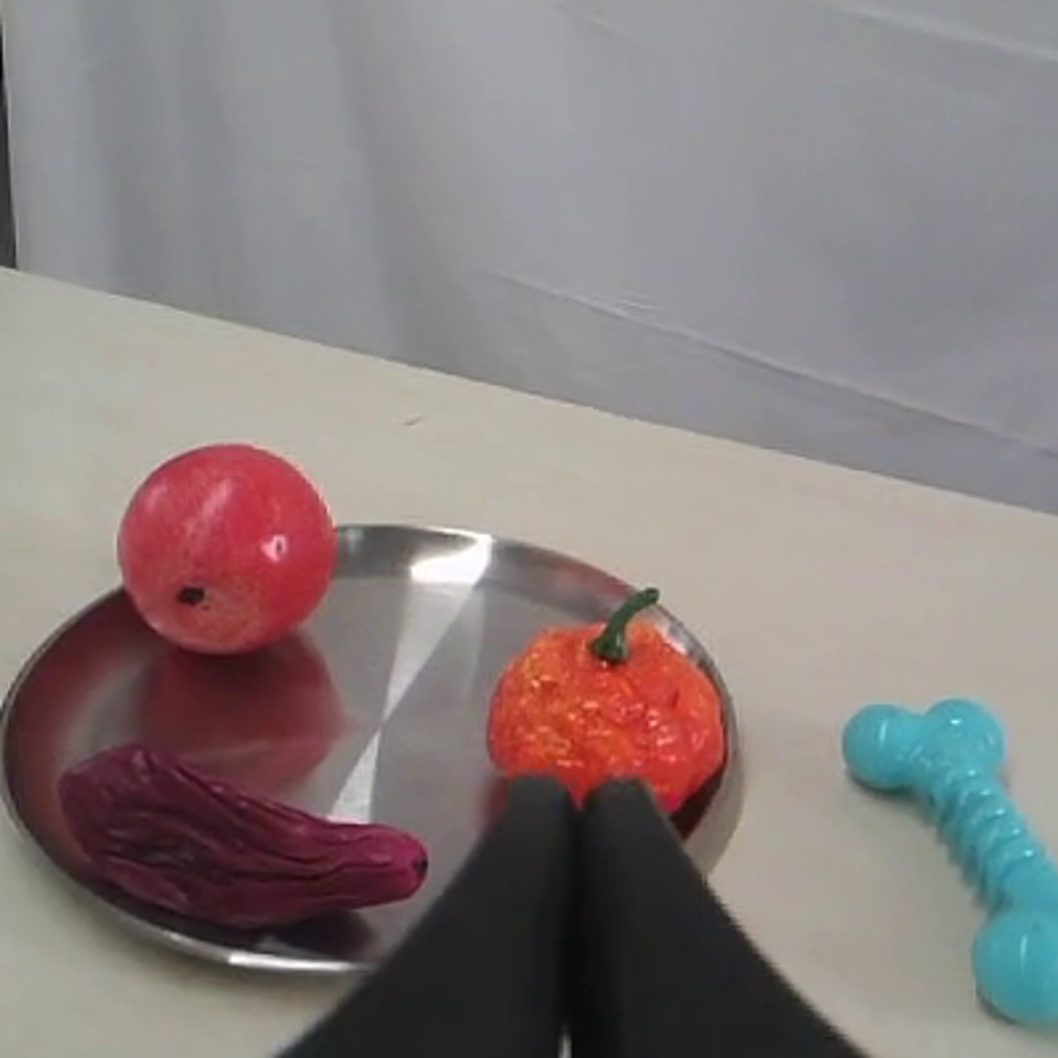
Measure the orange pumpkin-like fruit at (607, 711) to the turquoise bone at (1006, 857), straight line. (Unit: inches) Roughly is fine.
5 inches
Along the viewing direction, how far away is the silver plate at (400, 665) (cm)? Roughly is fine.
52 centimetres
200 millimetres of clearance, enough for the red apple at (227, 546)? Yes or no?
yes
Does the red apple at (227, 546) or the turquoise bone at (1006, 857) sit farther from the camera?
the red apple
